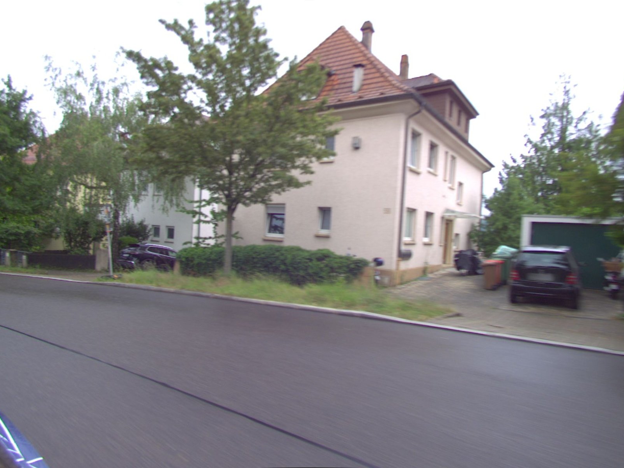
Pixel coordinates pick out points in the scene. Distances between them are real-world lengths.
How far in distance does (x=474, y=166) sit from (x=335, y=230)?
481 inches

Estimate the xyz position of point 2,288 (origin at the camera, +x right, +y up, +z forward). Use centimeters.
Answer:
(-968, -165, 1218)

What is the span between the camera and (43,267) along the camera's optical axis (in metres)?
22.7

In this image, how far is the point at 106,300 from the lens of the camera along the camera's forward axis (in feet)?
31.7

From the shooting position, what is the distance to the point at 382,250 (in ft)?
46.8

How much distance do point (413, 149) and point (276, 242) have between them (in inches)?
272

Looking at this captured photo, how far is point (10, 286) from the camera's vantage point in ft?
41.7

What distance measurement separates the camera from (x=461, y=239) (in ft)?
70.8

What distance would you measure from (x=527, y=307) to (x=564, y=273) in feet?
4.01

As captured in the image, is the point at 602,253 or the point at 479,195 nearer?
the point at 602,253

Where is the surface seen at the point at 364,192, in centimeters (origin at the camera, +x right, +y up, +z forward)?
(200, 155, 1471)

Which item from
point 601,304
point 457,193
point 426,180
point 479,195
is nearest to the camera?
point 601,304

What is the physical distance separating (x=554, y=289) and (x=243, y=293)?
7955mm

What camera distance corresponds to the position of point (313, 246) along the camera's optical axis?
16.1 m

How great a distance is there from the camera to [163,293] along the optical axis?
11047 millimetres

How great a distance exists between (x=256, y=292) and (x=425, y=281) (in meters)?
7.73

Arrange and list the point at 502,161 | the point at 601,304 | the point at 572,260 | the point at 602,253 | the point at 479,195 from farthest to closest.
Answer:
1. the point at 502,161
2. the point at 479,195
3. the point at 602,253
4. the point at 601,304
5. the point at 572,260

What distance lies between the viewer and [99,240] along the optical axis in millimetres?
26055

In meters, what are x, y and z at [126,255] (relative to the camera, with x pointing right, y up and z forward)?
(-9.39, -1.05, 19.74)

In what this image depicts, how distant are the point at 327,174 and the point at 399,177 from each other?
3108mm

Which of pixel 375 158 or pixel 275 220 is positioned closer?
pixel 375 158

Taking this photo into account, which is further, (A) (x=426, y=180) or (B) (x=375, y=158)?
(A) (x=426, y=180)

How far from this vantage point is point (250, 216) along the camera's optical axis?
1814cm
